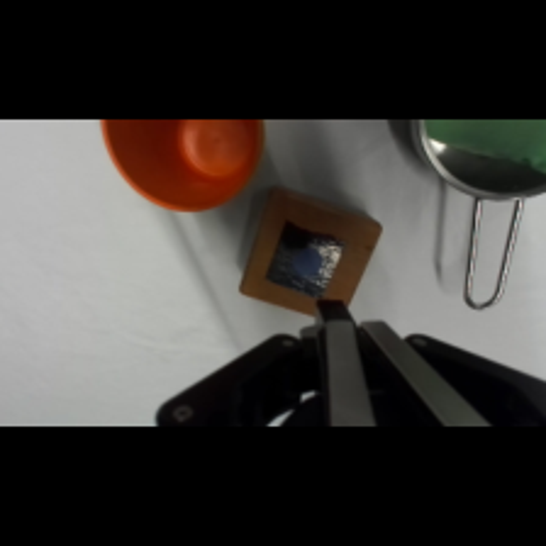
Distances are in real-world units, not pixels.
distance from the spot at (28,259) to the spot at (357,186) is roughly 31 cm
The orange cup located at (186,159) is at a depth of 23 cm.
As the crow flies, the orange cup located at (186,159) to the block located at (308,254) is 12 cm.
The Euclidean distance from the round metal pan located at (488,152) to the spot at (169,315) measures 30 cm.
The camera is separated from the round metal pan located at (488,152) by 21 cm.
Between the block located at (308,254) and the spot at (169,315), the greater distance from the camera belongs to the spot at (169,315).
